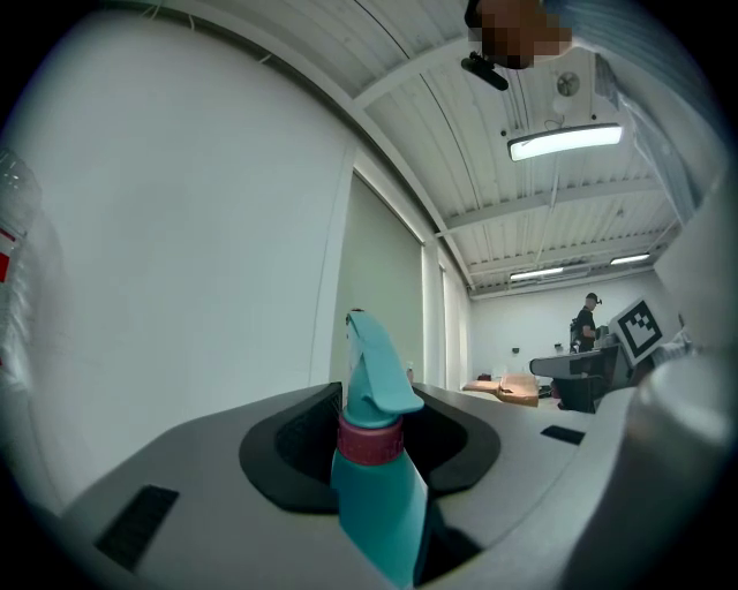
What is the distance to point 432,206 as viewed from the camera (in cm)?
187.1

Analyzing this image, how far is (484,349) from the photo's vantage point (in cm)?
382.9

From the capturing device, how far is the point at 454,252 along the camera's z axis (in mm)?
2710

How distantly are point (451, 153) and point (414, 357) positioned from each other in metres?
2.159

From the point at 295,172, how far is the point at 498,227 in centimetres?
292.9

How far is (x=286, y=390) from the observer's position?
1.732 ft

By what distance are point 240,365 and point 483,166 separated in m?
2.513

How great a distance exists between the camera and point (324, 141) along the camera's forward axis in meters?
0.854

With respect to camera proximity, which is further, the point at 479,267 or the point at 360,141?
the point at 479,267

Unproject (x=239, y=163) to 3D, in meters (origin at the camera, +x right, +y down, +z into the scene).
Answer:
(-0.499, -0.512, 0.473)

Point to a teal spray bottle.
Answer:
(375,484)

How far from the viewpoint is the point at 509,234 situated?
2376 mm

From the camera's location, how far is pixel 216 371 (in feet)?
1.231

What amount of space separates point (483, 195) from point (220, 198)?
100.97 inches

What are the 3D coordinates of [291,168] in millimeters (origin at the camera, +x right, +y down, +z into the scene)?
(-365, -594, 661)

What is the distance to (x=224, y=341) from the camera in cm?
41.1

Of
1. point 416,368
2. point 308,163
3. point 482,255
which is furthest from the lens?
point 482,255
